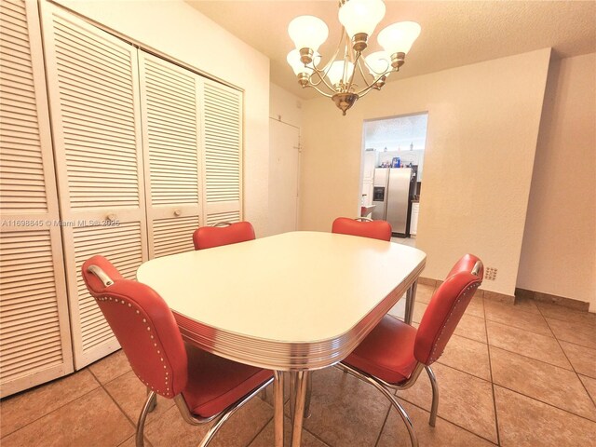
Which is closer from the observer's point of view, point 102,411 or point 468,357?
point 102,411

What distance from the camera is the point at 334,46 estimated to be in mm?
2230

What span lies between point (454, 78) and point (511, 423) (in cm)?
294

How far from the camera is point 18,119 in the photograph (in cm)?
119

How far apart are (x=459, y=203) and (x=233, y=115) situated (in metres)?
2.52

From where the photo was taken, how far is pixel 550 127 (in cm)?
239

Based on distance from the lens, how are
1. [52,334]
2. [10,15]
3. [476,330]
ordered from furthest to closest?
1. [476,330]
2. [52,334]
3. [10,15]

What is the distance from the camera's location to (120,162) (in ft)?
5.20

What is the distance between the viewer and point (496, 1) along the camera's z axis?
5.42ft

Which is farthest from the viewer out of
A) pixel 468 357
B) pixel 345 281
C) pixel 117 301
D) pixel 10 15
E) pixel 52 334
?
pixel 468 357

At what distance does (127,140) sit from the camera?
161cm

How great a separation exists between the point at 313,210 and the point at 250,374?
10.0 feet

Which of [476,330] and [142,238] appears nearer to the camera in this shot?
[142,238]

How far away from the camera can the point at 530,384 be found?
1463 mm

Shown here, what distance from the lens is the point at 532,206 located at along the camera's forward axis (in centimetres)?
253

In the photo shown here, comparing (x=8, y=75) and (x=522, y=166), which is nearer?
(x=8, y=75)

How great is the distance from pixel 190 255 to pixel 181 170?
94 centimetres

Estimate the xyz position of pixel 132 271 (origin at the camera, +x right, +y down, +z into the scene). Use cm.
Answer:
(-116, 34, 172)

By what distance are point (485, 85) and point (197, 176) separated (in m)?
2.93

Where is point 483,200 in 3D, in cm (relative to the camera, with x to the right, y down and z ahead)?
(194, -24, 255)

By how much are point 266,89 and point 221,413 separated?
2.68m

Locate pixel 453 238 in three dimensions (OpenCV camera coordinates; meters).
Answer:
(1.75, 0.17, 2.74)

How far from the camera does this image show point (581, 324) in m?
2.15
